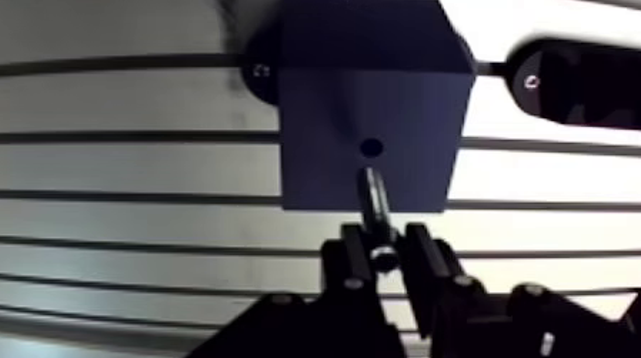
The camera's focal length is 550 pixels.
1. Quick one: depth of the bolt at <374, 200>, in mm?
Estimated at 194 mm.
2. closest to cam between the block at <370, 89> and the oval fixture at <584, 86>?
The block is nearer the lens.
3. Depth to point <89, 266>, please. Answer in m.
I'd estimate 0.389 m.
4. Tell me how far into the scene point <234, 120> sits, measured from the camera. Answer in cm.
I'd say 29.9 cm.
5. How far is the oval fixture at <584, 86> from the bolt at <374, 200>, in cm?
That's roughly 13.7 cm.
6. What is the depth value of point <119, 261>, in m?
Depth: 0.385 m.
